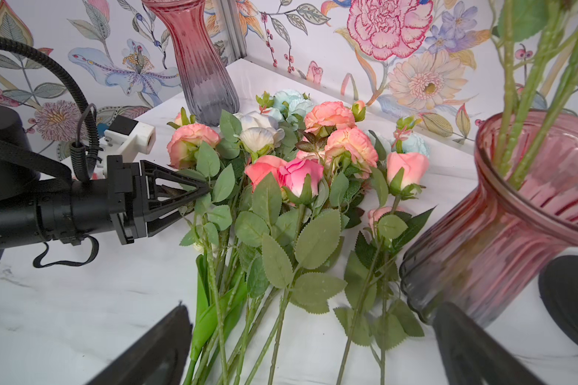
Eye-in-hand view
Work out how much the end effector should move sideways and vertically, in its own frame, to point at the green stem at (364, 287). right 6.2 centimeters, down 14.8 centimeters
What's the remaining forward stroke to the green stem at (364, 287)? about 14.9 centimeters
